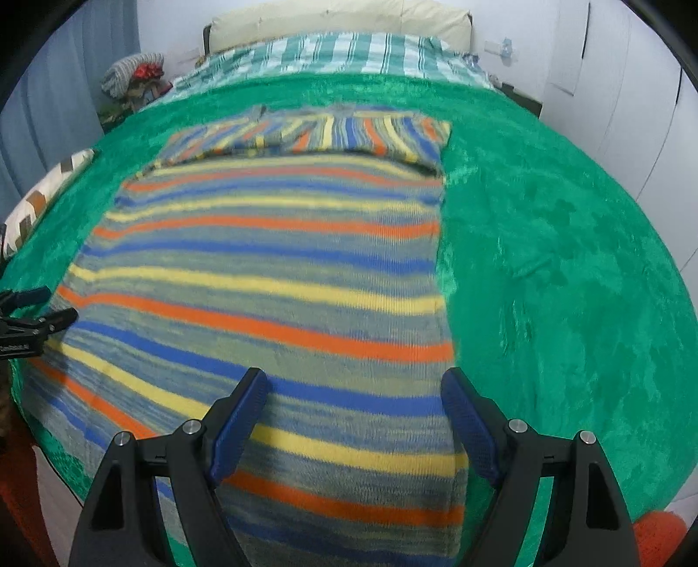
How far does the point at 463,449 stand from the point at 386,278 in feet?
0.344

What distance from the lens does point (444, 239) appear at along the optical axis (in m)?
0.181

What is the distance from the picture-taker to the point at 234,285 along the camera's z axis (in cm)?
15.9

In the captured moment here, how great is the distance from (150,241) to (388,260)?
206 mm

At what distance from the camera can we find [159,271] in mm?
167

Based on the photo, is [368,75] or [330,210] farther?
[368,75]

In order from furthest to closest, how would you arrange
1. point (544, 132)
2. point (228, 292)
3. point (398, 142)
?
point (544, 132) → point (398, 142) → point (228, 292)

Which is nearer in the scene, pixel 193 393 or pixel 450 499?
pixel 450 499

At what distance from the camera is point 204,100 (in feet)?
1.828

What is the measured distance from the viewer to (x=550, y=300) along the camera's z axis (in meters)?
0.151

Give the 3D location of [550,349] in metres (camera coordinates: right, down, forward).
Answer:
(0.122, 0.029, 0.131)

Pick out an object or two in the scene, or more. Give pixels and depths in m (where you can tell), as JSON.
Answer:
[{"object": "sweater", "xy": [271, 271], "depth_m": 0.164}, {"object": "green blanket", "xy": [558, 271], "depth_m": 0.168}, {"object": "checked sheet", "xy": [331, 57]}]

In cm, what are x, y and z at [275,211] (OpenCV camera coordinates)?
(-6.0, -7.1, 19.8)

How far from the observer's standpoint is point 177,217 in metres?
0.204

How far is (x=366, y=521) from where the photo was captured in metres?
0.090

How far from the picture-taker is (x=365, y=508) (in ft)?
0.309

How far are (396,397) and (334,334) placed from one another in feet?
0.151

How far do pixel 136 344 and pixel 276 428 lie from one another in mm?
114
